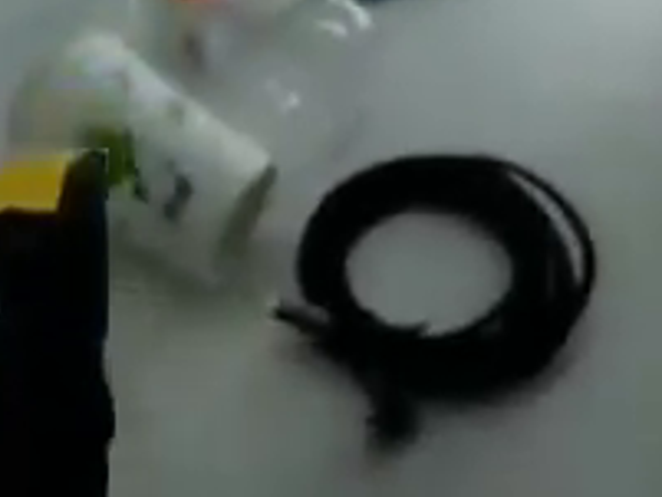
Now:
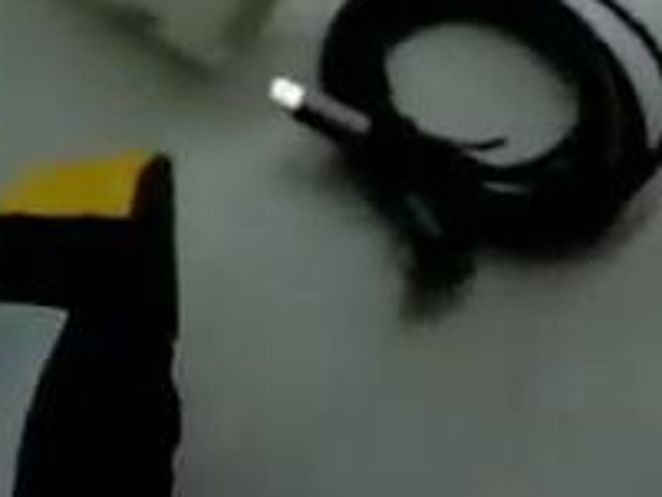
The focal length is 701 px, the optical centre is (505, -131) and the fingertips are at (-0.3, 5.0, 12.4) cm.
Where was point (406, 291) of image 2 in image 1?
[368, 441]
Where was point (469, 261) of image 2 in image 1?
[420, 411]
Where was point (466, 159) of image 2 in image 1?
[411, 335]
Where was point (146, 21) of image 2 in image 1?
[152, 255]
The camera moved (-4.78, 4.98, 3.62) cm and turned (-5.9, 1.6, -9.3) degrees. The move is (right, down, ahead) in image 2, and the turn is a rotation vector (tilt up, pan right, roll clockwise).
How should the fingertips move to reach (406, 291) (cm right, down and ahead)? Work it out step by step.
Match in image 1: (368, 441)
Lens distortion: too large to triangulate
Depth ≈ 14.2 cm
Right of the camera ≈ -2.3 cm
Down from the camera ≈ 9.9 cm
Offset = (right, down, depth) - fingertips = (-2.3, 9.9, 14.2) - (-0.3, 5.0, 12.4) = (-2.0, 4.9, 1.8) cm
Would closing now pinch that exact spot? no
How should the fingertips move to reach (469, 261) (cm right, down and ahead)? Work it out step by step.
Match in image 1: (420, 411)
Lens distortion: too large to triangulate
Depth ≈ 14.3 cm
Right of the camera ≈ -0.8 cm
Down from the camera ≈ 9.0 cm
Offset = (right, down, depth) - fingertips = (-0.8, 9.0, 14.3) - (-0.3, 5.0, 12.4) = (-0.5, 4.0, 1.9) cm
Would closing now pinch that exact spot? no
